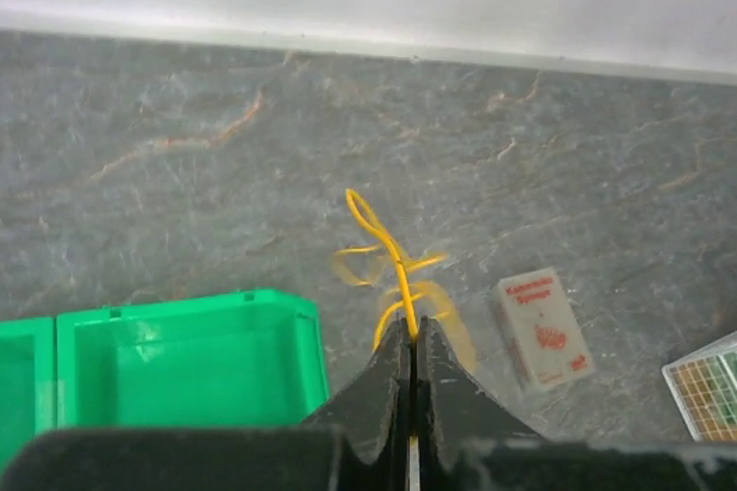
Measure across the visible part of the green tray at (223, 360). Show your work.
Actual size ≈ 18.0 cm
Edge pixels: (57, 364), (321, 356)
Apparent size = √((321 − 57)² + (364 − 356)²) = 264 px
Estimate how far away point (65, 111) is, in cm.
48.5
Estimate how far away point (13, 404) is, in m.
0.398
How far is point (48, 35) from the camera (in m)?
0.504
